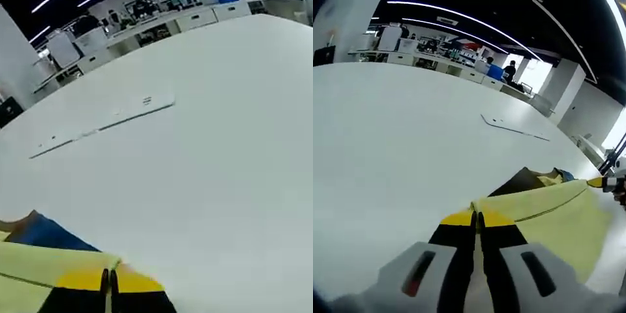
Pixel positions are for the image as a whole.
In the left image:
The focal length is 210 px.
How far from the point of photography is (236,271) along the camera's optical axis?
0.318 ft

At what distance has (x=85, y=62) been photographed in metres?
1.93

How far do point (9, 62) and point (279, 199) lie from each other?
3.04 metres

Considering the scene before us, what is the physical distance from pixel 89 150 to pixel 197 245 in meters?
0.20

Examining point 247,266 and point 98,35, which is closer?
point 247,266

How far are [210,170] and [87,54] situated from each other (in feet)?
7.33

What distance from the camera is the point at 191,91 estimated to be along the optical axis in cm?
28.0

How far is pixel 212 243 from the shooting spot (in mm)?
116

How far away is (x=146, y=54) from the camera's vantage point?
0.62 metres

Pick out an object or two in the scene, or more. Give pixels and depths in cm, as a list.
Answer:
- long thin white strip (100, 127): 30.8 cm

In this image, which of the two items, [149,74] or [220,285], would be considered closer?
[220,285]

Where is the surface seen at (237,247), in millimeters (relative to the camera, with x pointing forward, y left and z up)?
(108, -51, -52)

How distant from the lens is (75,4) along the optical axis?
4.47 metres

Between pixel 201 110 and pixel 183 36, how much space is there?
549mm

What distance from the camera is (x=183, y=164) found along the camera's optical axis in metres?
0.18

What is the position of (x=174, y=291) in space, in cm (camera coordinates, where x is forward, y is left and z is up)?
(10.0, -1.5, -7.6)

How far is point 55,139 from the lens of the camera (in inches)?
14.14

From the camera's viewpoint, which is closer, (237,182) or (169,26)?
(237,182)
